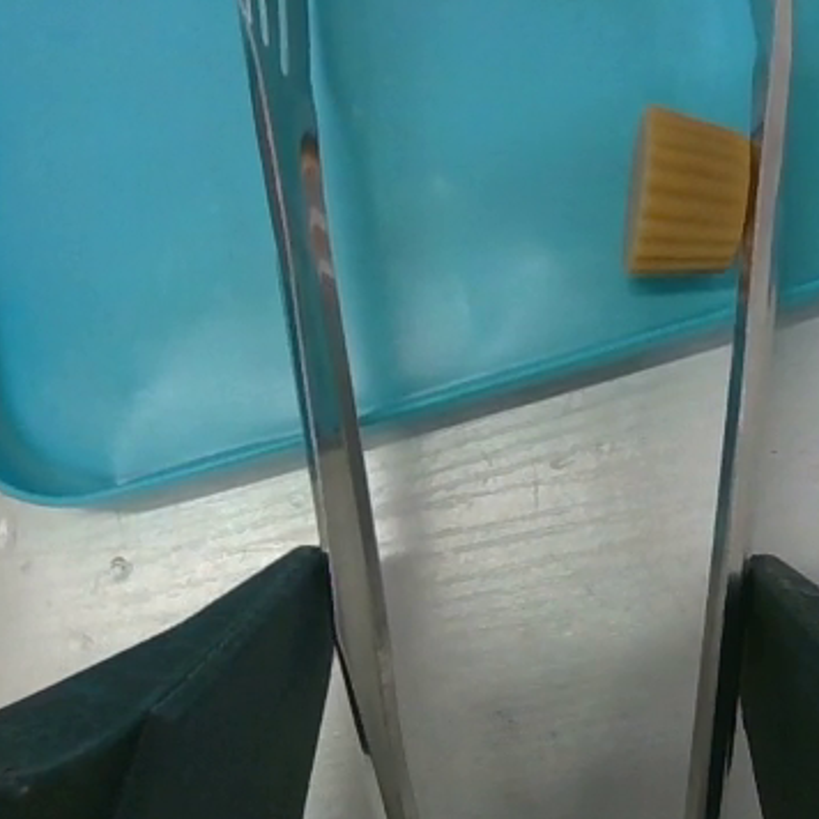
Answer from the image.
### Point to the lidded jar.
not in frame

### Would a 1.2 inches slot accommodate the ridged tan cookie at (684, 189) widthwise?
yes

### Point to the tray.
(90, 203)

